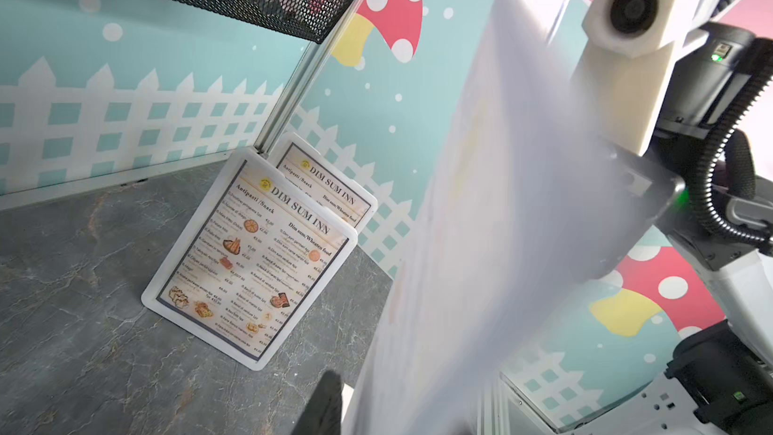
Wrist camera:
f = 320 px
### By how much should the gripper move forward to bring its tips level with the menu at (252, 269)?
0.244 m

### How far should the hand move laterally to line up with the menu at (252, 269)?
left: 0.149 m

